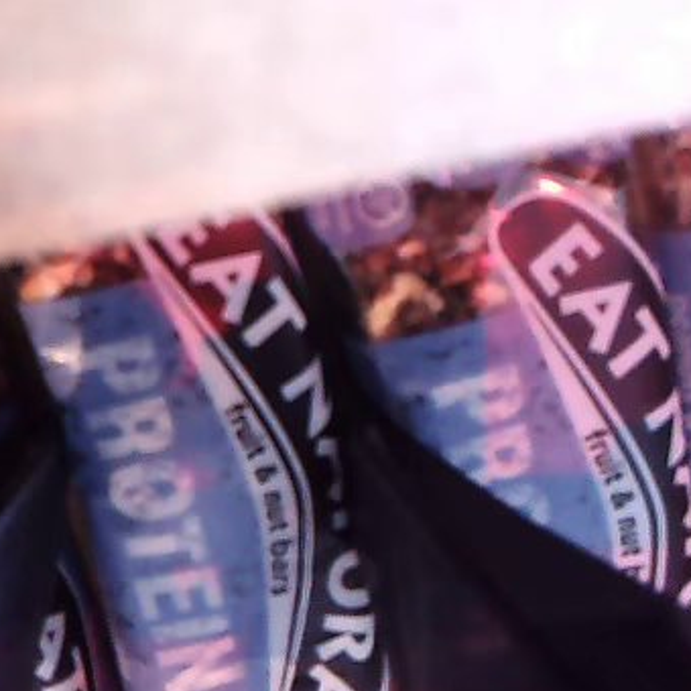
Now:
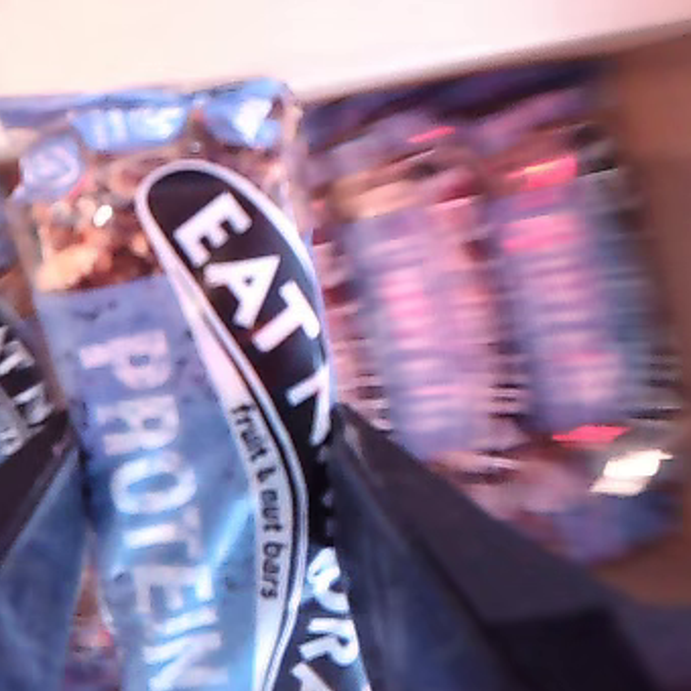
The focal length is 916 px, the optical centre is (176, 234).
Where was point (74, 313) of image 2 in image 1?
moved
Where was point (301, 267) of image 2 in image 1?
moved
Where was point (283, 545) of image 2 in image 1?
moved
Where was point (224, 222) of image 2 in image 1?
moved
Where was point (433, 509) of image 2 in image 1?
on the gripper
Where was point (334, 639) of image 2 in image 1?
moved
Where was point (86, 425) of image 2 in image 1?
moved
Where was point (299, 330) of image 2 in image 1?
moved
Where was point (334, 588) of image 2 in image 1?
moved
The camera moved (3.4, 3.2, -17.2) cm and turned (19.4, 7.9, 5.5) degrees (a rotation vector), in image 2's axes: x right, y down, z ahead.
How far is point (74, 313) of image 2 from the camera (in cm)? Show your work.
Same point in image 1: it moved, so can't triangulate
Depth by eye ≈ 11.4 cm
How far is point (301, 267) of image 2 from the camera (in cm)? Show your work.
Same point in image 1: it moved, so can't triangulate
Depth by eye ≈ 11.3 cm
